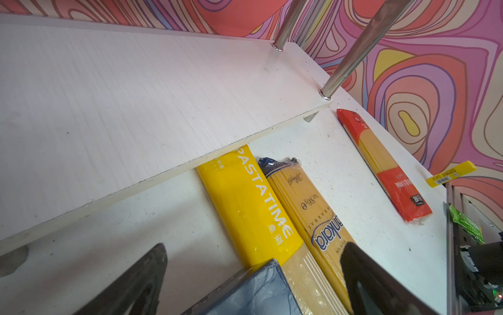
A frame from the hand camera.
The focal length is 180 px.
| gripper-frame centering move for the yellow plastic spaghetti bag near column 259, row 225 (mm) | right by 9 and down by 68 |
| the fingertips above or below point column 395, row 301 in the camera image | above |
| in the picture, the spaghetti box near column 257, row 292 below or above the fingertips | below |
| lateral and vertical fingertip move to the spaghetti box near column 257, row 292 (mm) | right by 4 and down by 46 |
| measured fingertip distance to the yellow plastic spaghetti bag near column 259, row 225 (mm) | 107 |
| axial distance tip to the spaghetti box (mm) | 7 |
